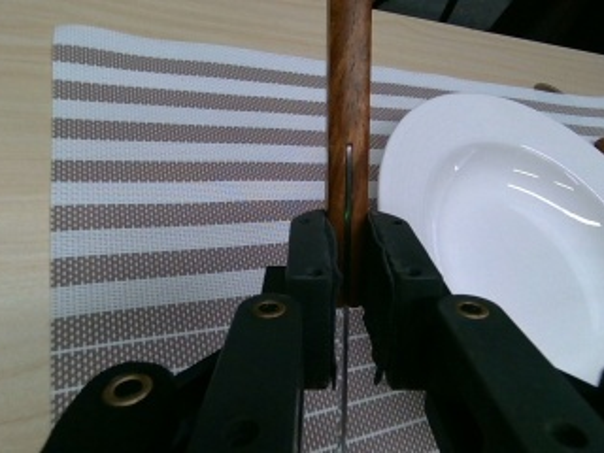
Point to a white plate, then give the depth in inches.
(525,218), 9 in
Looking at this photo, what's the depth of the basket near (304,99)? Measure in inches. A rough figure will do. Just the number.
basket not visible
